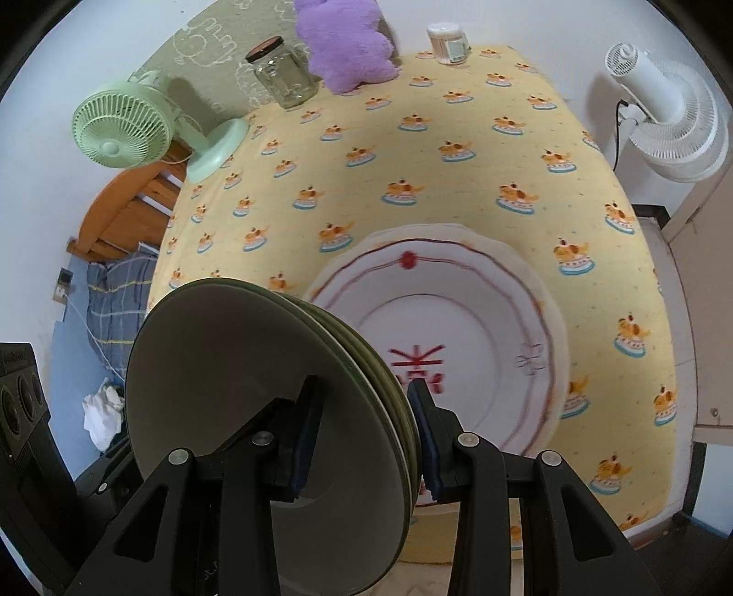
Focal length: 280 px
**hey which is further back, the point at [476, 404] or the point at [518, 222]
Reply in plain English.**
Between the point at [518, 222] and the point at [476, 404], the one that lies farther from the camera is the point at [518, 222].

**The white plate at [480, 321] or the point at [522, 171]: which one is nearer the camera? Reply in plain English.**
In this photo, of the white plate at [480, 321] and the point at [522, 171], the one closer to the camera is the white plate at [480, 321].

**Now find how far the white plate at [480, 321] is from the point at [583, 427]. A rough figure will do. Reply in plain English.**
The real-world distance between the point at [583, 427] and the white plate at [480, 321] is approximately 13 cm.

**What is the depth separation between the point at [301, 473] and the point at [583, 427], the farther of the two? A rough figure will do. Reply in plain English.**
Along the optical axis, the point at [583, 427] is offset behind the point at [301, 473] by 9 cm.

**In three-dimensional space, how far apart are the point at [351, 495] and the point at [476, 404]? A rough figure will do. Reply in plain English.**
Going straight from the point at [351, 495] to the point at [476, 404] covers 11 cm.

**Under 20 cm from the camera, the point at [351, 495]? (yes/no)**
yes

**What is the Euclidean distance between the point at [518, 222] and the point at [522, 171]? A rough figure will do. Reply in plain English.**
Measured point to point, the point at [518, 222] and the point at [522, 171] are 7 cm apart.

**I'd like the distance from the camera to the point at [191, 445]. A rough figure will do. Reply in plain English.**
Measured from the camera, the point at [191, 445] is 12 cm away.

